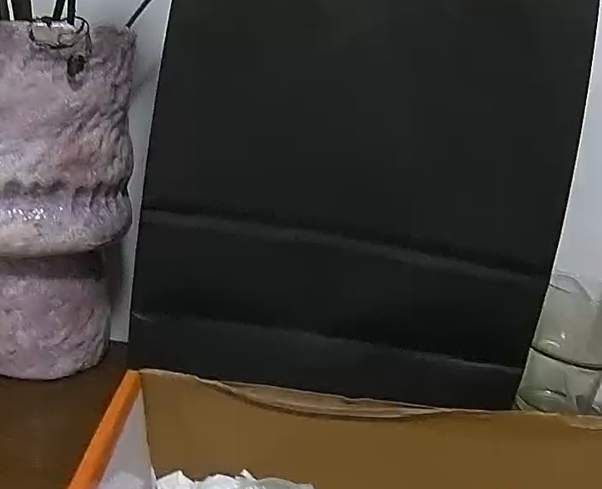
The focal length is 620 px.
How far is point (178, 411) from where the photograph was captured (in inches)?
11.19

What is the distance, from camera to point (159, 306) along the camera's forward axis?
0.375m

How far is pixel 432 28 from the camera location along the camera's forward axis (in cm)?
34.7

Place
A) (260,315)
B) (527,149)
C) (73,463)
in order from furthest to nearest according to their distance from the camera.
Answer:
(260,315) → (527,149) → (73,463)

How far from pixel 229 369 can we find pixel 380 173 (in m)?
0.151

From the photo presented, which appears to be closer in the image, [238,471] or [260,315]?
[238,471]

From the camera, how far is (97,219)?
382 millimetres

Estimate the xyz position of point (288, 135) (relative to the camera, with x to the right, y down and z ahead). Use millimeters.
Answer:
(-7, -63, 359)

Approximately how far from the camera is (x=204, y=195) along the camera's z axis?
0.364 metres

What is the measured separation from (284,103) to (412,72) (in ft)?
0.250

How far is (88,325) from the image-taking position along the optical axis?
0.414 metres

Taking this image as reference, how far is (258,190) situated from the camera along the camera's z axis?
1.195 ft

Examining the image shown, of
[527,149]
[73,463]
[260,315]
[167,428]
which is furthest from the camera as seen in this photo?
[260,315]

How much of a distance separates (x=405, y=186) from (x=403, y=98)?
0.169 ft

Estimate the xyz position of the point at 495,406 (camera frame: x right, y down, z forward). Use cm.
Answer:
(12.8, 10.3, 38.4)

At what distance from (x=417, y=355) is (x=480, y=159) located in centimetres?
12.7

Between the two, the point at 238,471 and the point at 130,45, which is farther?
the point at 130,45

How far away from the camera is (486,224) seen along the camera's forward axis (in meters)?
0.362

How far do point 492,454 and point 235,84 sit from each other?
0.247 metres

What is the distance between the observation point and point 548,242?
0.359 metres

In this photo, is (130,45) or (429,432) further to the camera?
(130,45)

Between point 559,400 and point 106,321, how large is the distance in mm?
349

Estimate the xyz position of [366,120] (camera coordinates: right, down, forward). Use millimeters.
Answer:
(38, -73, 358)
